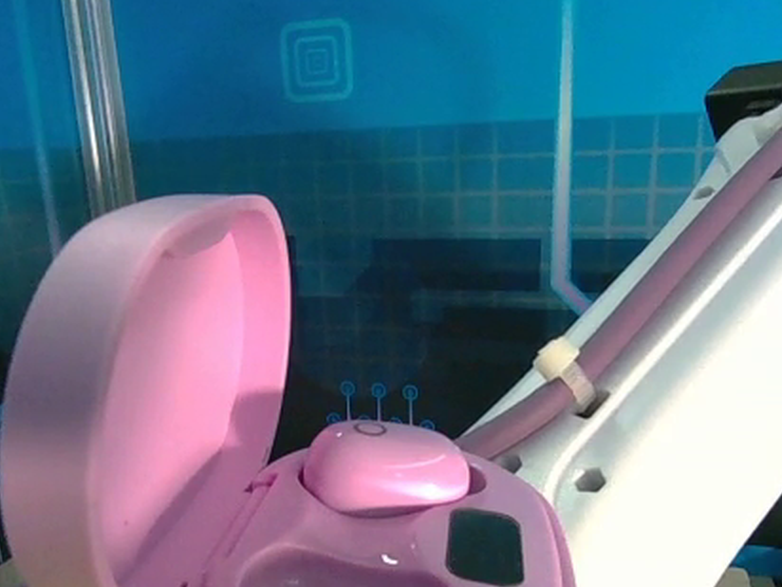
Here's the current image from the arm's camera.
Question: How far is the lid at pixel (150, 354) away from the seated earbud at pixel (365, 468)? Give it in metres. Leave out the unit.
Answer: 0.027

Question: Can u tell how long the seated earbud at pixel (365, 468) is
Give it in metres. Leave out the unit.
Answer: 0.020

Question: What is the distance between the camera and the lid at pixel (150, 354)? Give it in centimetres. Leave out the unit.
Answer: 8.0

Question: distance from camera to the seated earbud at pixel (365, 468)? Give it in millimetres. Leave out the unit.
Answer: 85

